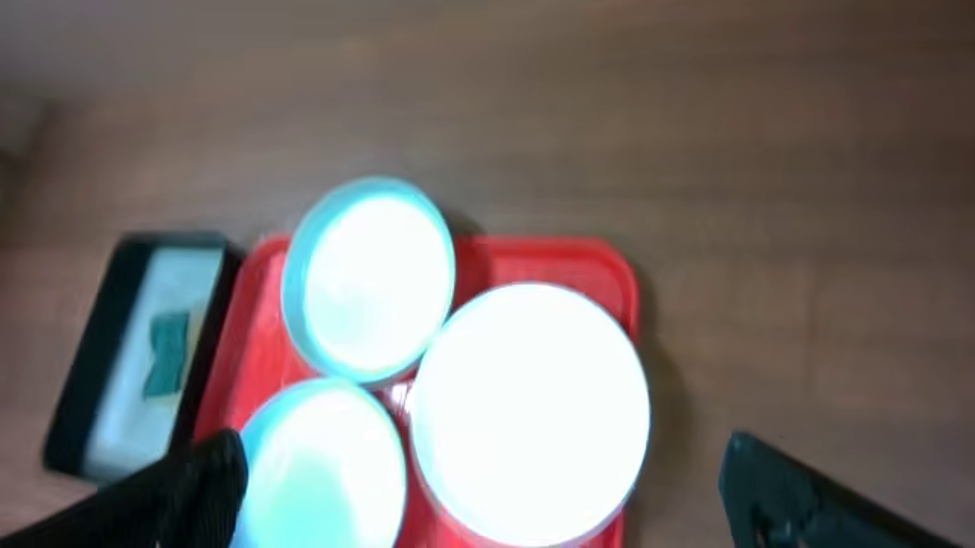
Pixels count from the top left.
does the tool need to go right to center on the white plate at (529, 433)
Yes.

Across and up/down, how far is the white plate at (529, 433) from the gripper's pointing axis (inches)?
1.3 inches right, 7.7 inches down.

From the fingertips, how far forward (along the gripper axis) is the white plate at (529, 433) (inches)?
~8.6 inches.

